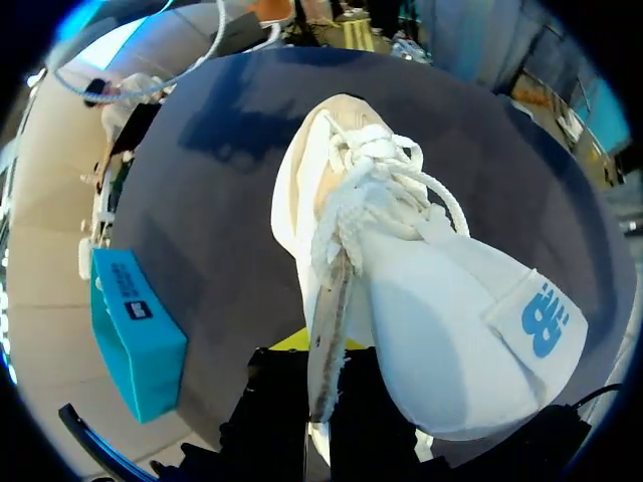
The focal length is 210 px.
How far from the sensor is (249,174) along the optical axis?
307 mm

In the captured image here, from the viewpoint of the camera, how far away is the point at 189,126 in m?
0.394

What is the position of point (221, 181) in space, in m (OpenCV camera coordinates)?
(-0.170, -0.112, 0.328)

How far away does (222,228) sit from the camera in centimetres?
31.6

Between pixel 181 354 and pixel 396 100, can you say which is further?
pixel 181 354

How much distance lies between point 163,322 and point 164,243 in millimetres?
171

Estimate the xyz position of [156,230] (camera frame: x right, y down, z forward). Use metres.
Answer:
(-0.386, -0.037, 0.392)

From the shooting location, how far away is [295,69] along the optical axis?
0.997ft

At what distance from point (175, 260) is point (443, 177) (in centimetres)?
47.5

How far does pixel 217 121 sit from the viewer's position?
355mm

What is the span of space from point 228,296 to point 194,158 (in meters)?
0.299

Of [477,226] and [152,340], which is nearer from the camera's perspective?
[477,226]

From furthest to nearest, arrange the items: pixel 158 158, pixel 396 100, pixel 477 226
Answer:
pixel 158 158 → pixel 396 100 → pixel 477 226

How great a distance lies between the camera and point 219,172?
0.332 metres

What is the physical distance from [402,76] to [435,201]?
8.57 inches

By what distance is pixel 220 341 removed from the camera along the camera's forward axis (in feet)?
0.997

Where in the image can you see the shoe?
(402, 270)

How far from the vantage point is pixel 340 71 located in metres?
0.273
